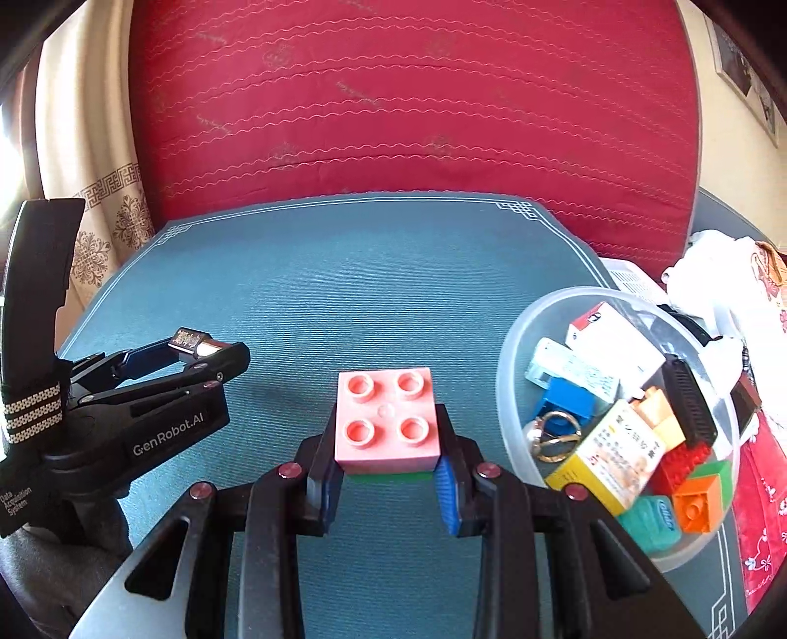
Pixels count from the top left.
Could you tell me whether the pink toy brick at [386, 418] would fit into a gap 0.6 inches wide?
No
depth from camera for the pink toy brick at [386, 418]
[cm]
About 9.1 centimeters.
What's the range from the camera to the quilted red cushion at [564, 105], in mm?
Roughly 439 millimeters from the viewpoint.
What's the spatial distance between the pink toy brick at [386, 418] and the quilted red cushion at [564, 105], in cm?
Close to 75.6 centimeters.
